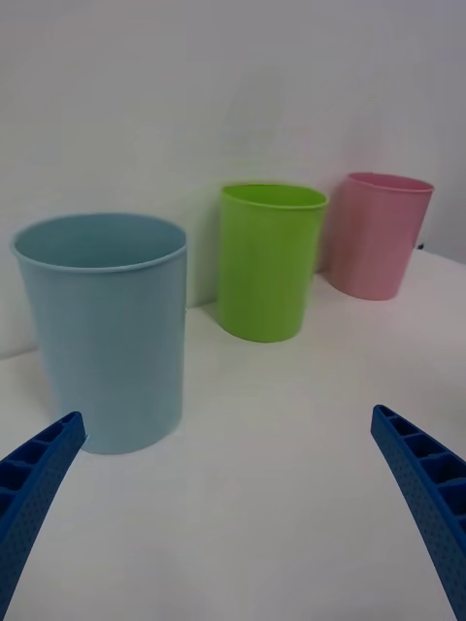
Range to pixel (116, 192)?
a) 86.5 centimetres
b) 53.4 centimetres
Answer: b
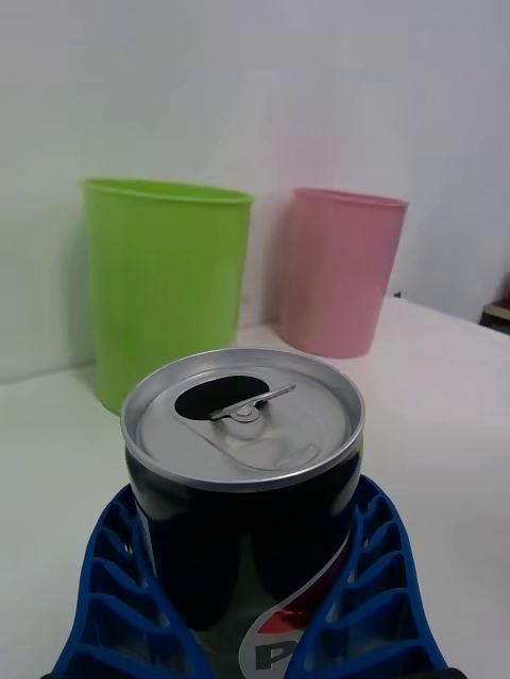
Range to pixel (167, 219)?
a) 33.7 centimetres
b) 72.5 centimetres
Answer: a
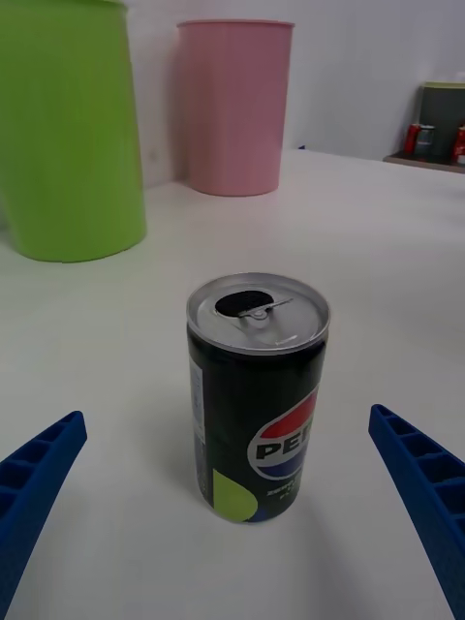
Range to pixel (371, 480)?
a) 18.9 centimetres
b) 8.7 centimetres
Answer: a
